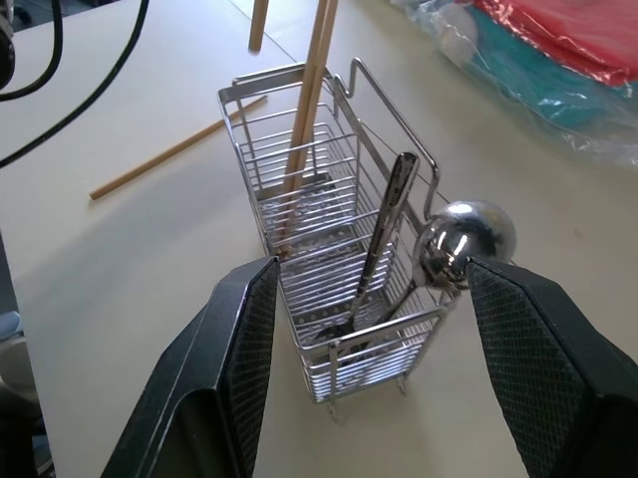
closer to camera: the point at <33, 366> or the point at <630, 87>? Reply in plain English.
The closer one is the point at <33, 366>.
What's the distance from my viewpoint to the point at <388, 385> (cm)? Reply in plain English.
Depth: 28.0 cm.
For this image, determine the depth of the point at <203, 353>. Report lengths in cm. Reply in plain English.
Maybe 6.3 cm.
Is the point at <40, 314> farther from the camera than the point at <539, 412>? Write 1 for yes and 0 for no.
1
